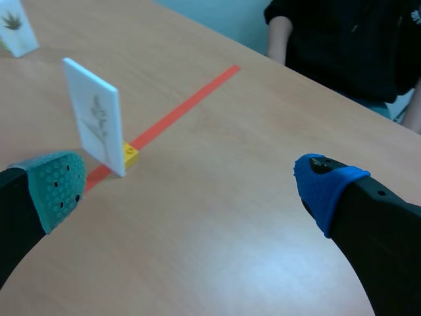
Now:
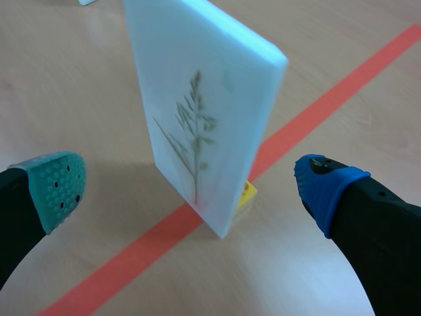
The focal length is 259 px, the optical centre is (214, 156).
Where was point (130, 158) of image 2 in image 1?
[67, 146]
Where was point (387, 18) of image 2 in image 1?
[219, 61]
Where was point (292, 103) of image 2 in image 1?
[161, 111]
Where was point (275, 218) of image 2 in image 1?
[151, 166]
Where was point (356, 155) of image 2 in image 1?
[194, 133]
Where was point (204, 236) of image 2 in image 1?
[113, 178]
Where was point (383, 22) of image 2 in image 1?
[217, 63]
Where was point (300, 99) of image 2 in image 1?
[166, 108]
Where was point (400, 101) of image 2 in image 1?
[221, 106]
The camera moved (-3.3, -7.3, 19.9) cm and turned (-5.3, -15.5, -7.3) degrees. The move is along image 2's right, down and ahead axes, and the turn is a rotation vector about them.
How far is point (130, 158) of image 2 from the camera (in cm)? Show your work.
Match in image 1: (67, 146)
Lens distortion: small
Corrected for the turn = (67, 146) rotated by (5.3, 15.5, 7.3) degrees = (152, 111)
Parallax in y = 111 - 158 = -47 px
Pixels from centre = 111 - 156 = -45 px
Depth = (focal length * move down - pixels from centre * move ahead) / parallax = (259 * (-7.3) - (-45) * 19.9) / (-47) = (-1890.7 - (-895.5)) / (-47) = -995.2 / (-47) = 21.2 cm
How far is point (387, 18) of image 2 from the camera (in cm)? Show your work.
Match in image 1: (219, 61)
Lens distortion: small
Corrected for the turn = (219, 61) rotated by (5.3, 15.5, 7.3) degrees = (308, 33)
Parallax in x = 308 - 387 = -79 px
Pixels from centre = 308 - 214 = 94 px
Depth = (focal length * move right - pixels from centre * move ahead) / parallax = (259 * (-3.3) - 94 * 19.9) / (-79) = (-854.7 - 1870.6) / (-79) = -2725.3 / (-79) = 34.5 cm
